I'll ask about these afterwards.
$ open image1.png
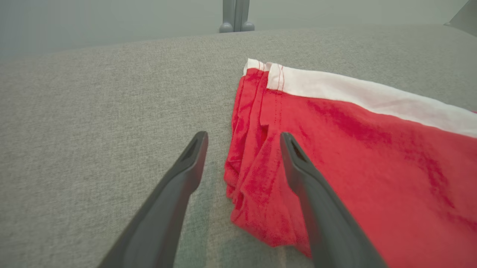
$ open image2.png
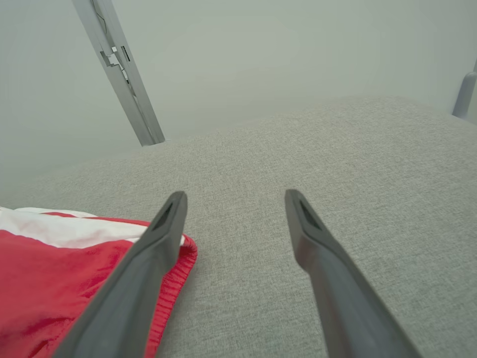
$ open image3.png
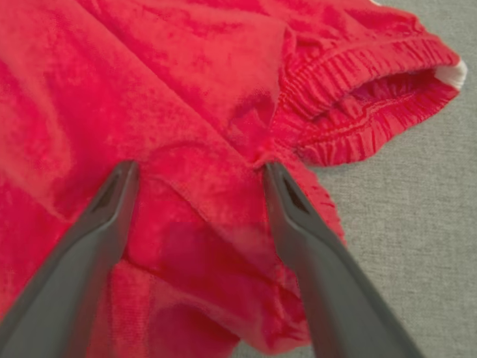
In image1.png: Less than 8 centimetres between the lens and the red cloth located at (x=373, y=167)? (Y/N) N
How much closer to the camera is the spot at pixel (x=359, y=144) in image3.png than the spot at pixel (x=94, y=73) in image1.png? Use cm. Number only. 4.1
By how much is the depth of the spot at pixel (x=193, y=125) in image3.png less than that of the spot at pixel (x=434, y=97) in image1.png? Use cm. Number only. 9.9
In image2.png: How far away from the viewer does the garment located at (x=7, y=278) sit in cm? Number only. 19.9
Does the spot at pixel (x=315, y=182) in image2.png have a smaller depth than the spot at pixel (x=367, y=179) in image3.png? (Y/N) N
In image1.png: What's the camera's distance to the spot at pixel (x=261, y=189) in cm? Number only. 11.3
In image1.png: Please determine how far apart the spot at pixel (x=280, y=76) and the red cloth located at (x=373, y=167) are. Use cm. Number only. 10.3
